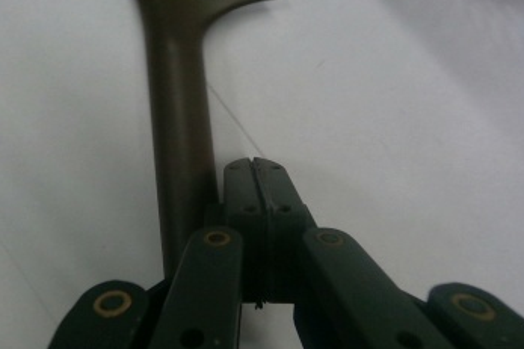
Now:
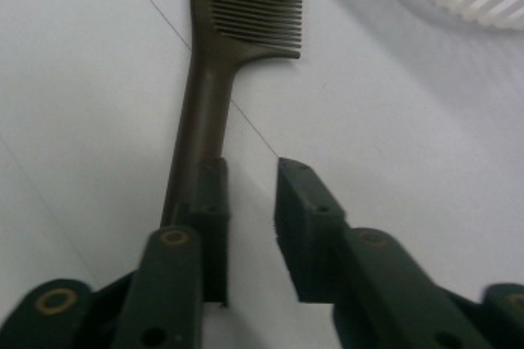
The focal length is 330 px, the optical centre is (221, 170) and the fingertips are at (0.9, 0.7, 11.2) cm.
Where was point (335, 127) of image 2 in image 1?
[333, 116]
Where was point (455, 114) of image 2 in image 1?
[480, 101]
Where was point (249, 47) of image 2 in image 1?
[212, 0]
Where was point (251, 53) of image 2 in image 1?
[216, 7]
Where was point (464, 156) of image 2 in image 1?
[489, 154]
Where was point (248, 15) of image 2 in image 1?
out of view
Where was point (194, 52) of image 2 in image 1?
[144, 18]
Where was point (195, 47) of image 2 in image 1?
[145, 13]
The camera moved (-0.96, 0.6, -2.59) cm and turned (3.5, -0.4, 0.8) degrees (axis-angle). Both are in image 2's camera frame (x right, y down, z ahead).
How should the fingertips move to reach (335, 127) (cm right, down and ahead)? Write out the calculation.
Match in image 1: (333, 116)
Lens distortion: small
With the camera's turn undone = (333, 116) rotated by (-3.5, 0.4, -0.8) degrees = (334, 135)
Parallax in y = 135 - 127 = 8 px, too small to triangulate
Depth ≈ 14.0 cm
Right of the camera = (x - centre x) * depth / focal length = (335 - 221) * 14.0 / 330 = 4.8 cm
Down from the camera = (y - centre y) * depth / focal length = (127 - 170) * 14.0 / 330 = -1.8 cm
From the fingertips = (right, down, depth) - fingertips = (4.8, -1.8, 14.0) - (0.9, 0.7, 11.2) = (3.9, -2.5, 2.8) cm
Would closing now pinch that exact spot? no
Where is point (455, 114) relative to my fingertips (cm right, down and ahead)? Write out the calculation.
Match in image 1: (480, 101)
Lens distortion: small
With the camera's turn undone = (480, 101) rotated by (-3.5, 0.4, -0.8) degrees = (480, 118)
Parallax in x = 480 - 455 = 25 px
Pixels from centre = 480 - 221 = 259 px
Depth = (focal length * move right - pixels from centre * move ahead) / parallax = (330 * (-0.96) - 259 * (-2.59)) / 25 = (-316.8 - (-670.81)) / 25 = 354.01 / 25 = 14.2 cm
Right of the camera = (x - centre x) * depth / focal length = (455 - 221) * 14.2 / 330 = 10.1 cm
Down from the camera = (y - centre y) * depth / focal length = (114 - 170) * 14.2 / 330 = -2.4 cm
From the fingertips = (right, down, depth) - fingertips = (10.1, -2.4, 14.2) - (0.9, 0.7, 11.2) = (9.2, -3.1, 3.0) cm
Would closing now pinch that exact spot? no
